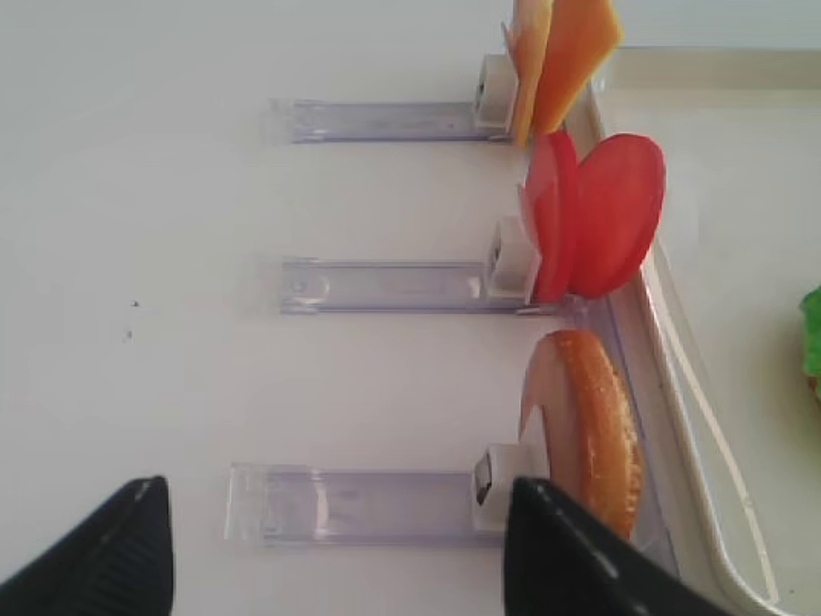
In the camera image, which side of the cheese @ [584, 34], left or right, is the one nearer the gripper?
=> left
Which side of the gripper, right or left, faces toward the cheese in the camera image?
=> right
